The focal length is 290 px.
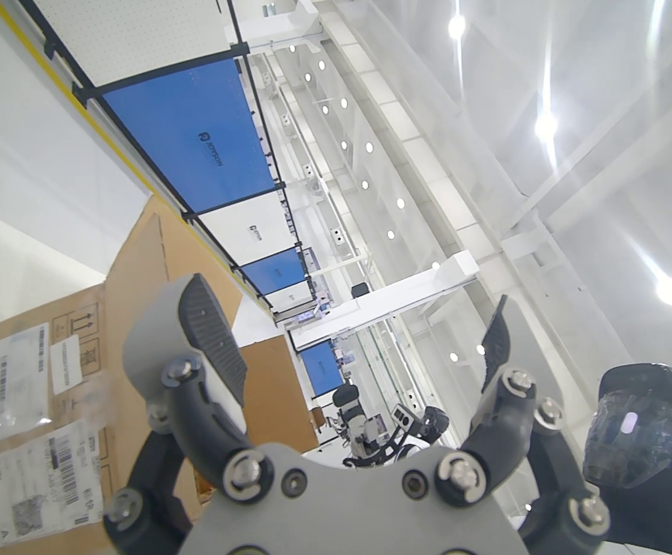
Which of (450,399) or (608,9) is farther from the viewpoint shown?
(450,399)

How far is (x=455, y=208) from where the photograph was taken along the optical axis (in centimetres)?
522.5

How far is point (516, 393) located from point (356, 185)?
8060 millimetres

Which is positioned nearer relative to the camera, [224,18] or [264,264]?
[224,18]

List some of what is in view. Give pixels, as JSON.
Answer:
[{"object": "box wall", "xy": [36, 386]}]

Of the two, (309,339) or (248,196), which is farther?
(309,339)

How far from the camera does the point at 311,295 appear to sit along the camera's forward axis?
6123 millimetres

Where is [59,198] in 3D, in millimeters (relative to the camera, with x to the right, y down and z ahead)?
(-1398, -398, 1451)

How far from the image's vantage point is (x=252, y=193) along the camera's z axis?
10.630ft

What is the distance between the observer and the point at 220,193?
3.075 metres

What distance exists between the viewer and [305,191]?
6.974 m

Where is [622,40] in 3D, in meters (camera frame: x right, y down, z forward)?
(2.989, -2.509, 2.478)

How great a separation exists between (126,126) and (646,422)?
3074mm

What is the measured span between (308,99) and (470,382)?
8281 mm

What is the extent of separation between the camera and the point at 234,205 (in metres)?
3.283

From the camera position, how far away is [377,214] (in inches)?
296.49

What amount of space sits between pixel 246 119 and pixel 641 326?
17.349 ft

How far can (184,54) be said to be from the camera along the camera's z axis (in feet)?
6.352
